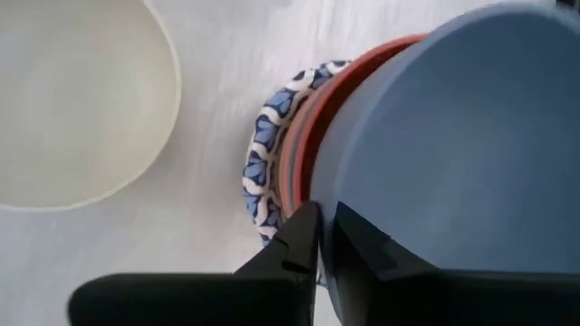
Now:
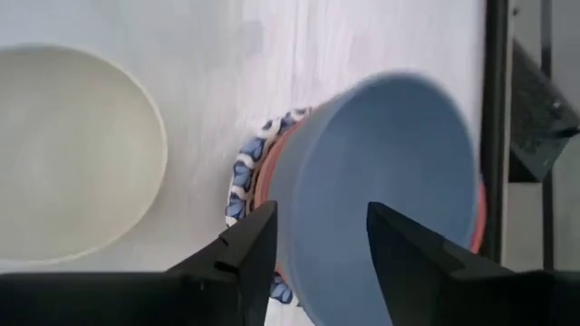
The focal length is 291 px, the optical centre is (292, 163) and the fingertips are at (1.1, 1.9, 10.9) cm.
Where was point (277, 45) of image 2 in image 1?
out of view
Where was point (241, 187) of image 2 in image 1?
[263, 146]
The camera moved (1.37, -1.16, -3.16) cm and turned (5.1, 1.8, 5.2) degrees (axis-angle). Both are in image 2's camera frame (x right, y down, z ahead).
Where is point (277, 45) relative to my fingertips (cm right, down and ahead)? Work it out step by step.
Match in image 1: out of view, so can't triangulate
Depth by eye ≈ 32.0 cm
Right of the camera = (x - centre x) * depth / focal length = (277 - 292) * 32.0 / 291 = -1.6 cm
Down from the camera = (y - centre y) * depth / focal length = (45 - 163) * 32.0 / 291 = -13.0 cm
From the fingertips = (right, down, depth) - fingertips = (-1.6, -13.0, 32.0) - (1.1, 1.9, 10.9) = (-2.7, -14.9, 21.1) cm
If I closed now, would that point be between the fingertips? no
